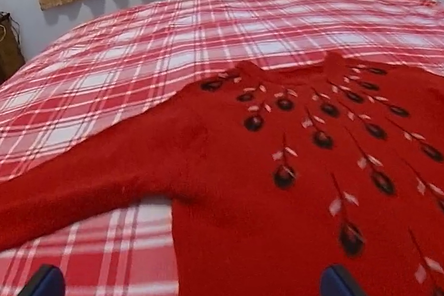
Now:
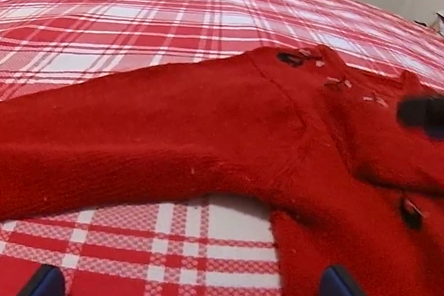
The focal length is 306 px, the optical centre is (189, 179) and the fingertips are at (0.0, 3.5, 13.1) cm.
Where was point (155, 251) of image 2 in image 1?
[106, 244]
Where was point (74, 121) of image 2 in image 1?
[63, 177]
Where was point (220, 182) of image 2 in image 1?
[141, 191]
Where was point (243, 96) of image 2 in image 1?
[168, 129]
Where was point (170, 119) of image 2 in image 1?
[119, 159]
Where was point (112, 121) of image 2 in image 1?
[84, 170]
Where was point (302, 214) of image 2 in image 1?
[187, 200]
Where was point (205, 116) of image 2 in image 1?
[141, 151]
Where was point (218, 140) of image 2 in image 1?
[147, 164]
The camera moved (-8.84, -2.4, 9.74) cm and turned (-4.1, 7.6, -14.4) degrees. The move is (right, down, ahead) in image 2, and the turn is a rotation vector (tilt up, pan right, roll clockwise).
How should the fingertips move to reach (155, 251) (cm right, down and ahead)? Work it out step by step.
Same point in image 1: (106, 244)
Lens distortion: small
Without the rotation = (106, 244) rotated by (4.1, -7.6, 14.4) degrees = (50, 196)
Disparity in x = 50 − 155 = -105 px
Pixels from centre = 50 − 189 = -139 px
Depth = (focal length × move right − pixels from centre × move ahead) / disparity = (306 × (-8.84) − (-139) × 9.74) / (-105) = (-2705.04 − (-1353.86)) / (-105) = -1351.18 / (-105) = 12.9 cm
Right of the camera = (x − centre x) × depth / focal length = (155 − 189) × 12.9 / 306 = -1.4 cm
Down from the camera = (y − centre y) × depth / focal length = (251 − 179) × 12.9 / 306 = 3.0 cm
From the fingertips = (right, down, depth) − fingertips = (-1.4, 3.0, 12.9) − (0.0, 3.5, 13.1) = (-1.4, -0.5, -0.2) cm
Between the fingers? yes
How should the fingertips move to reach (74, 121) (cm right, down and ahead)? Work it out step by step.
Same point in image 1: (63, 177)
Lens distortion: too large to triangulate
Depth by eye ≈ 18.0 cm
Right of the camera ≈ -7.2 cm
Down from the camera ≈ -3.6 cm
From the fingertips = (right, down, depth) − fingertips = (-7.2, -3.6, 18.0) − (0.0, 3.5, 13.1) = (-7.2, -7.1, 4.9) cm
Between the fingers? no
